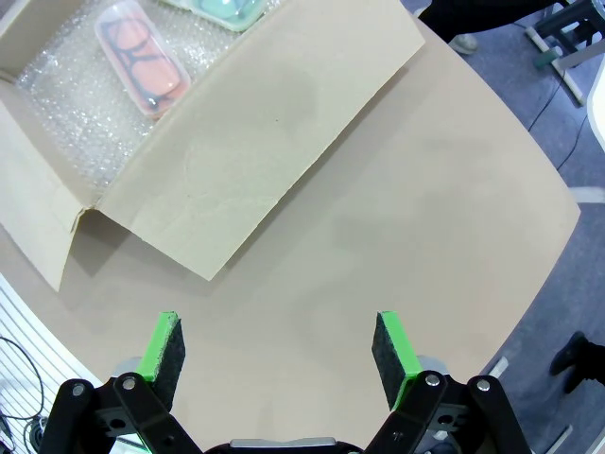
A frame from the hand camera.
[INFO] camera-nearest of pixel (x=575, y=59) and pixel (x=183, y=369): pixel (x=183, y=369)
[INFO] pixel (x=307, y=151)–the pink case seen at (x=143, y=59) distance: 221 mm
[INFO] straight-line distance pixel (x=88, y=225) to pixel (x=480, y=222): 459 mm
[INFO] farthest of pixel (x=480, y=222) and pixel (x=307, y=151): pixel (x=480, y=222)
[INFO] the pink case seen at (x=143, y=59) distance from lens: 321 mm
